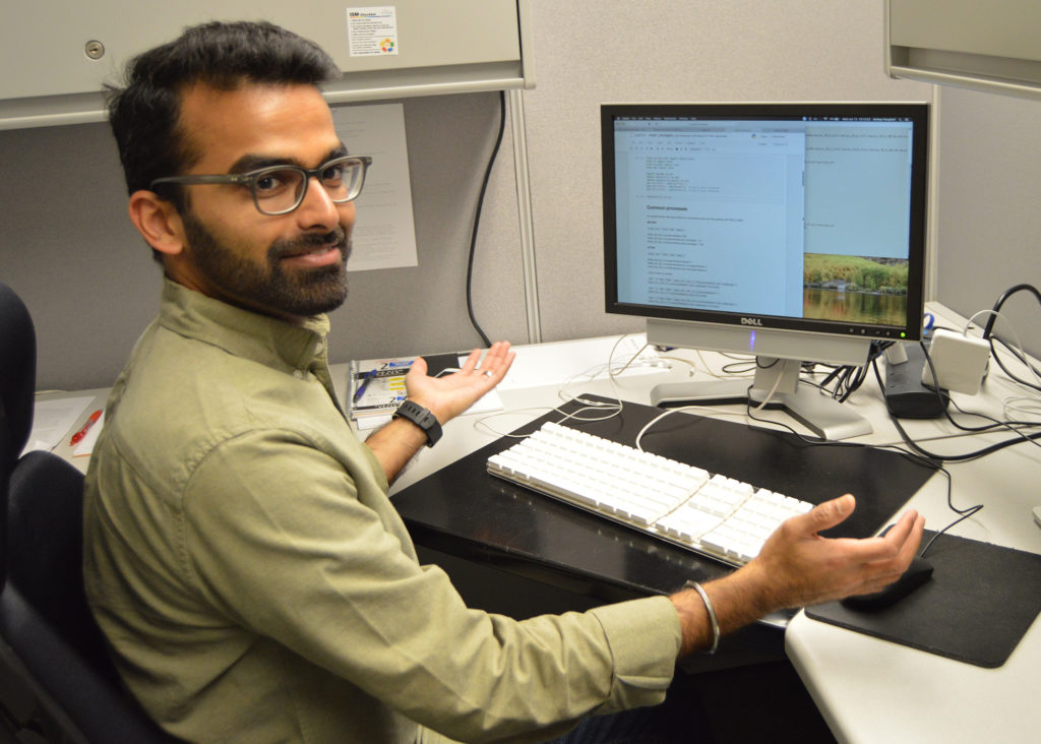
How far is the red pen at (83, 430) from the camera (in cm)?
141.8
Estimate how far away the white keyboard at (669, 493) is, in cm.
103.2
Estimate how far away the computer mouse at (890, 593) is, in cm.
84.3
